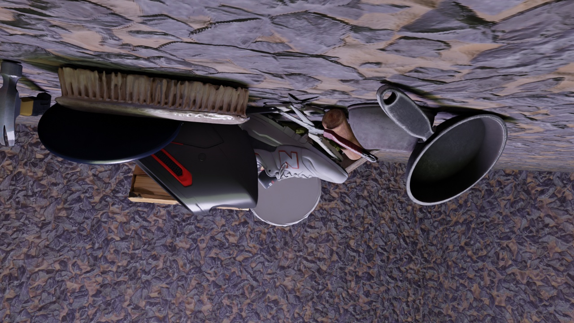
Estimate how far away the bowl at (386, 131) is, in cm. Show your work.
Edge pixels: (352, 104), (407, 152)
Real span parallel to the image plane ~ 12.2 cm
Span in the image = sqrt((407 - 352)**2 + (152 - 104)**2) = 73 px
Focal length ~ 410 px
Depth = focal length * real span / span in the image = 410 * 12.2 / 73 = 68.5 cm
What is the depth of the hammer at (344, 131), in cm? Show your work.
Edge pixels: (326, 112), (361, 164)
Real span parallel to the image plane ~ 12.9 cm
Span in the image = sqrt((361 - 326)**2 + (164 - 112)**2) = 63 px
Depth = focal length * real span / span in the image = 410 * 12.9 / 63 = 84.0 cm
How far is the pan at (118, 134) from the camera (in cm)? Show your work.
Edge pixels: (38, 122), (173, 140)
Real span parallel to the image plane ~ 21.3 cm
Span in the image = sqrt((173 - 38)**2 + (140 - 122)**2) = 136 px
Depth = focal length * real span / span in the image = 410 * 21.3 / 136 = 64.2 cm
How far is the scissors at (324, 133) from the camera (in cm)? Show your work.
Edge pixels: (290, 106), (377, 160)
Real span parallel to the image plane ~ 18.2 cm
Span in the image = sqrt((377 - 290)**2 + (160 - 106)**2) = 102 px
Depth = focal length * real span / span in the image = 410 * 18.2 / 102 = 73.2 cm
